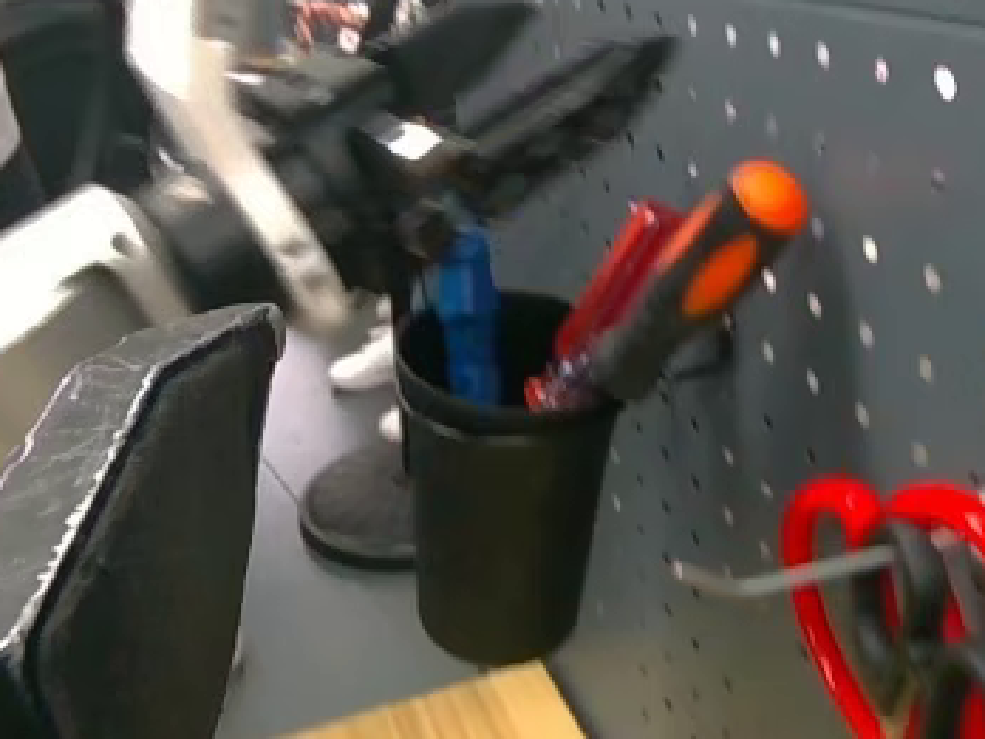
the orange-and-black screwdriver width across ... 2.5 centimetres
farther from camera (the orange-and-black screwdriver vs the blue pen) ... the blue pen
the orange-and-black screwdriver at [748, 219] to the blue pen at [465, 276] dist ... 9.7 centimetres
